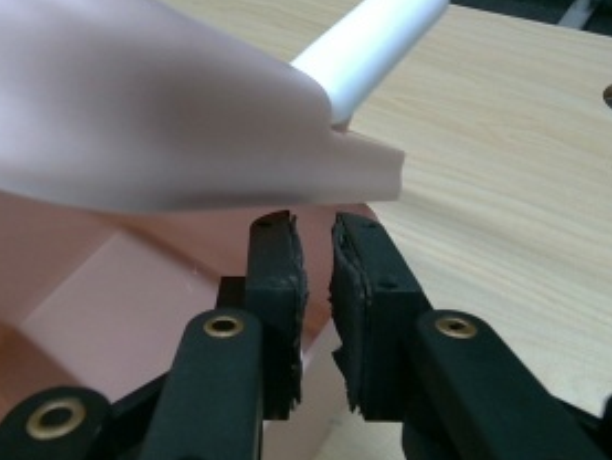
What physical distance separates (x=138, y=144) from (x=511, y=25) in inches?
20.17

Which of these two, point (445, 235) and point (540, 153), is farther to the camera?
point (540, 153)

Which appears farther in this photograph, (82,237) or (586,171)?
(586,171)

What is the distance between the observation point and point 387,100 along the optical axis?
1.391 ft

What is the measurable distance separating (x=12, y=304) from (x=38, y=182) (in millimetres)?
287

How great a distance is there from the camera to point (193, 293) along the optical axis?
0.31m

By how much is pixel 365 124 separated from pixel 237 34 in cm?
20.4

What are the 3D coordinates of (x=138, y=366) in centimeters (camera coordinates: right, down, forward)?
(-10.2, 8.3, 28.6)

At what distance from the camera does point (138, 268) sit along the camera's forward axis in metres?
0.33

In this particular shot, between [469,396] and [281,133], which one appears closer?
[469,396]

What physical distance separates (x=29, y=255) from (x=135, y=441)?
27.5cm

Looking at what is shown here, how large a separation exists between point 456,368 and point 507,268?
27.4cm

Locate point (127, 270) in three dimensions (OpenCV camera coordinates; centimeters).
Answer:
(-12.5, 2.8, 32.7)

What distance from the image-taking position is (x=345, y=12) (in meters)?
0.52

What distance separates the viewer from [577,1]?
1.53 meters

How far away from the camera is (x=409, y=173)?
36.9cm

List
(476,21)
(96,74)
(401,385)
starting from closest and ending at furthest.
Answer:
(96,74) < (401,385) < (476,21)

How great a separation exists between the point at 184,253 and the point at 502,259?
0.21 metres

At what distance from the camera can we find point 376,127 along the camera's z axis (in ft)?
1.33

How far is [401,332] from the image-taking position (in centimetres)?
7.7

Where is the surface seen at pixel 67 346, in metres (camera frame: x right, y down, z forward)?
(-0.152, 0.074, 0.295)

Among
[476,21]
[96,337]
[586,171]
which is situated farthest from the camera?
[476,21]

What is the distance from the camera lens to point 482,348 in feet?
0.22
